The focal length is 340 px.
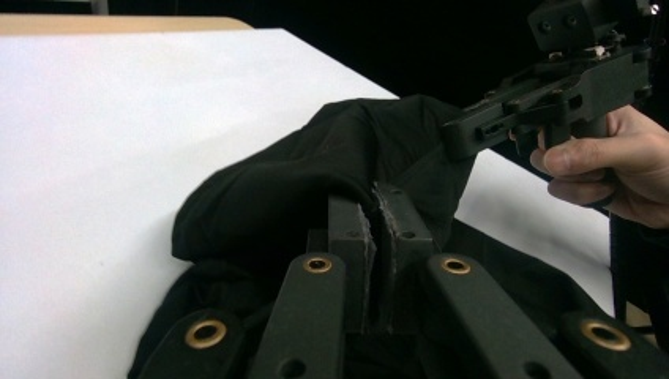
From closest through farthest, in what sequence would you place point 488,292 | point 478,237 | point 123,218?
point 488,292, point 123,218, point 478,237

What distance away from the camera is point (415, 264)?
0.271ft

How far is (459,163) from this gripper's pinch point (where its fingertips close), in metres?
0.112

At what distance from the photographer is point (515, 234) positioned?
0.293 metres

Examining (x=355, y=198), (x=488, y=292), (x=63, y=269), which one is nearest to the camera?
(x=488, y=292)

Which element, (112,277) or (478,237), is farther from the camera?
(478,237)

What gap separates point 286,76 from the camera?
0.393m

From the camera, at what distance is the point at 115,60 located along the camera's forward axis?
305mm

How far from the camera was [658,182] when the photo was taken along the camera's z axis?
0.224m

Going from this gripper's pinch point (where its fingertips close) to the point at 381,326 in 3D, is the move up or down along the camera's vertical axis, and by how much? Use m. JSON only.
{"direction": "down", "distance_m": 0.027}

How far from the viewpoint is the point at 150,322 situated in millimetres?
150

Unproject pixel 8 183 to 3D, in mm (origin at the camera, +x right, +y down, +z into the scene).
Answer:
(-172, -3, 179)

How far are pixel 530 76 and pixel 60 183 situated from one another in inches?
12.13

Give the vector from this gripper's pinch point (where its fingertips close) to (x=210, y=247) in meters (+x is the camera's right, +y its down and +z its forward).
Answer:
(-0.073, 0.022, 0.062)

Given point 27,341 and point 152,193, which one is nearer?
point 27,341

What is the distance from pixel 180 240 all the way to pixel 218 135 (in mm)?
116

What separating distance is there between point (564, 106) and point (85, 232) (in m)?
0.268

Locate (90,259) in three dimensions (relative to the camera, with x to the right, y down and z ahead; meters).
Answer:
(-0.117, 0.034, 0.163)

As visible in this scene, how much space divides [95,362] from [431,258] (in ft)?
0.455

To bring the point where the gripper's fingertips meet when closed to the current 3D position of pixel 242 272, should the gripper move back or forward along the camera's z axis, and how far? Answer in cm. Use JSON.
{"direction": "forward", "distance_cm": 6.5}

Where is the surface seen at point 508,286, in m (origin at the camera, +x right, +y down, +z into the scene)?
(0.120, 0.066, 0.234)

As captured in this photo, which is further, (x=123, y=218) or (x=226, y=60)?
(x=226, y=60)

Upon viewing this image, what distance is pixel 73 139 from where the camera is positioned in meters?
0.218

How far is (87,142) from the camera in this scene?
21.9 cm

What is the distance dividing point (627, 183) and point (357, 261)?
0.831 feet

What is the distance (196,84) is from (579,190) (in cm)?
32.9

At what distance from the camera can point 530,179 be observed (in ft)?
1.271
